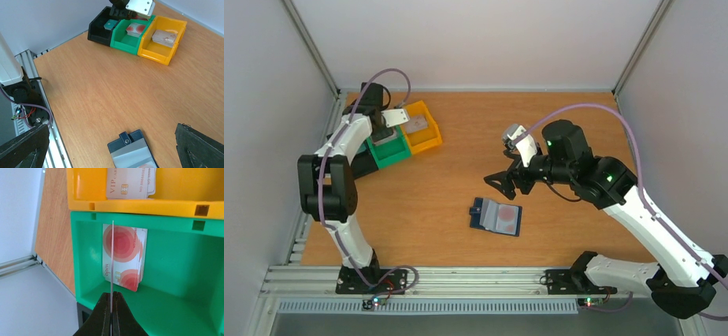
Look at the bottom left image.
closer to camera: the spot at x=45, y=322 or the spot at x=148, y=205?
the spot at x=148, y=205
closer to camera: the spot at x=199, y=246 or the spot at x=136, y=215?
the spot at x=136, y=215
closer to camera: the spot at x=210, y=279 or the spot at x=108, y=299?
the spot at x=108, y=299
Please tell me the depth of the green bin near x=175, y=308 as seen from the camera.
16.5 centimeters
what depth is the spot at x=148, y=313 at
15.7 centimeters
